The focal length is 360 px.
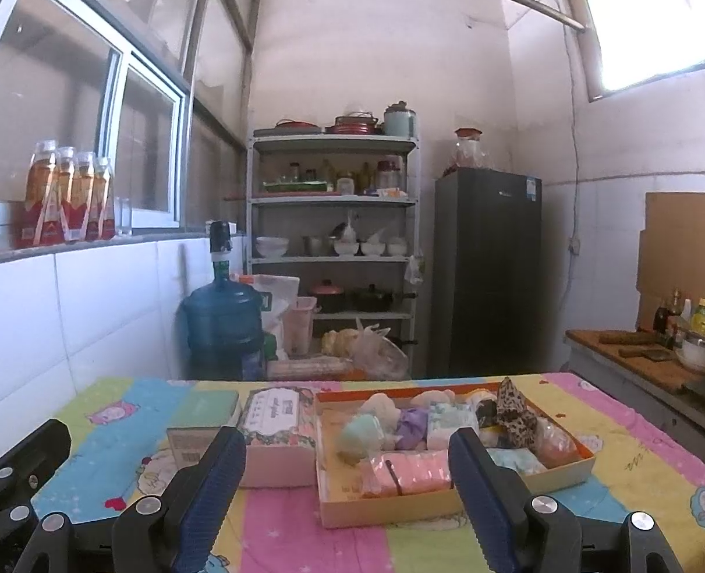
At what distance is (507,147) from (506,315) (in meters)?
1.34

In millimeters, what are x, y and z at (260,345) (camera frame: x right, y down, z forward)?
(-306, 190, 1160)

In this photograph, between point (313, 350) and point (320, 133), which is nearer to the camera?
point (313, 350)

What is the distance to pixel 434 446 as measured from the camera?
332 mm

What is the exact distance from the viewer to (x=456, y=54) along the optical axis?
2.29 m

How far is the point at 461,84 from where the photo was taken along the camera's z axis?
233.3 centimetres

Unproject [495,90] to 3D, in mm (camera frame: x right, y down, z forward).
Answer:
(1087, -1560, 2348)

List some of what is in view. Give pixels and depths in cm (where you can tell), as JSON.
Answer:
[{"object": "orange-rimmed cardboard tray", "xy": [451, 508], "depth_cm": 27.7}, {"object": "blue water jug", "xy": [224, 327]}, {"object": "mint pouf", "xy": [361, 432], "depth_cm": 37.4}, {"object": "leopard-print pouch", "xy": [515, 414], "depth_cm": 36.2}, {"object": "metal shelf rack", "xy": [335, 243], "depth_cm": 211.4}, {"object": "dark fridge", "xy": [489, 272], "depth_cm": 195.4}]

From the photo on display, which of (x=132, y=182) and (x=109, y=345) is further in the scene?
(x=132, y=182)

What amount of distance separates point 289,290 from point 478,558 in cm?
133.9

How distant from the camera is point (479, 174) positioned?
73.46 inches

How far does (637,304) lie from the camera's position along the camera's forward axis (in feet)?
4.35

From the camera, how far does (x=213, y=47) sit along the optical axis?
1533 mm

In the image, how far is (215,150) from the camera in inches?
71.74

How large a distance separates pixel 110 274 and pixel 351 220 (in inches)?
70.24

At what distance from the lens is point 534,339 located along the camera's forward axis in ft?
7.19

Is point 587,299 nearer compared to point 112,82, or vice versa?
point 112,82

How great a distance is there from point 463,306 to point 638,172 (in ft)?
4.10
